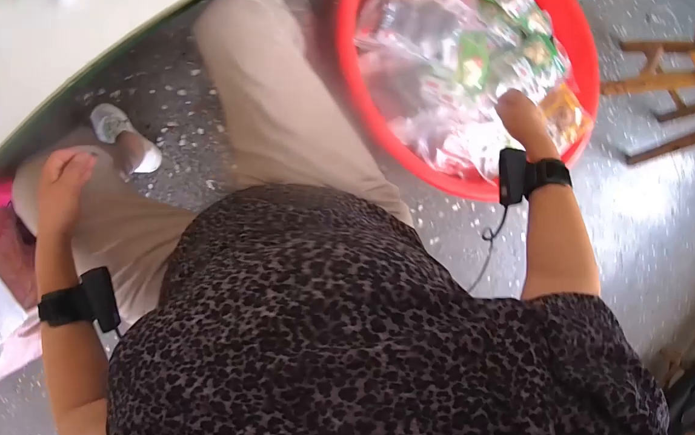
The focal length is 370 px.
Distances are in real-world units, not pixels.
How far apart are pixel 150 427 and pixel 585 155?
1.180 metres

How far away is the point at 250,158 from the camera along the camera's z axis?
0.428m

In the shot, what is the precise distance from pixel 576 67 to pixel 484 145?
34.8cm

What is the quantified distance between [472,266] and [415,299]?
795 mm

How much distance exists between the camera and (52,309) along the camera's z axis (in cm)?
29.3

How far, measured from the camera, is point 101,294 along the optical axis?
33.6cm

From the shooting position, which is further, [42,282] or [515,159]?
[515,159]

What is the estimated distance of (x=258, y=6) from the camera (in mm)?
366

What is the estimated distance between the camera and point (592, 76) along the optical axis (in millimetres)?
711

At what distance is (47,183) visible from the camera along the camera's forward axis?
30.6 centimetres

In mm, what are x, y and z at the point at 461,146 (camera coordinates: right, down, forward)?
(229, -140, 711)

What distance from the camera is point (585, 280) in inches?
12.72

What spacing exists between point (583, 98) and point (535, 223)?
55.1 cm

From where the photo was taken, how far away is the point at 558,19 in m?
0.705

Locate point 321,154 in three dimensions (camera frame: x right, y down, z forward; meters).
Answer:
(-0.028, -0.069, 0.400)

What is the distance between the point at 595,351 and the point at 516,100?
39.4 centimetres

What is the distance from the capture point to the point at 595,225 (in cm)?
101.1

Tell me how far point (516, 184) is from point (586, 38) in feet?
1.974

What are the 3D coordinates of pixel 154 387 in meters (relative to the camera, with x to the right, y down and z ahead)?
(-0.114, 0.105, 0.186)
